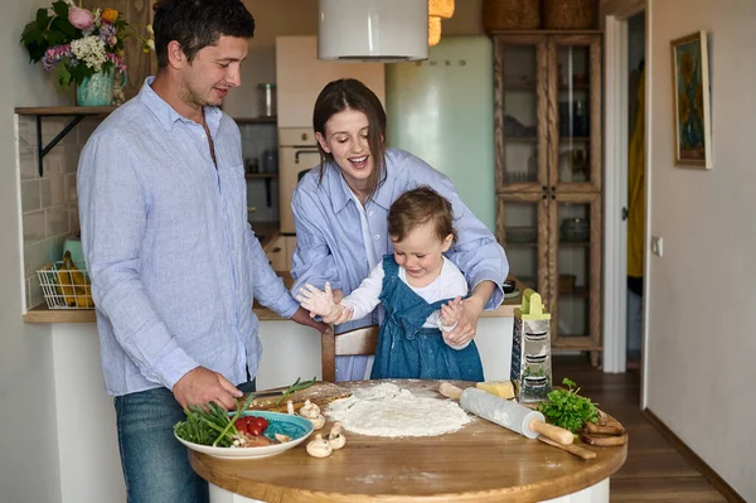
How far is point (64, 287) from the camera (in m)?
3.223
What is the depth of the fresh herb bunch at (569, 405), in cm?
201.4
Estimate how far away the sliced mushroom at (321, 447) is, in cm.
188.6
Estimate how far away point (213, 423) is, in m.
1.922
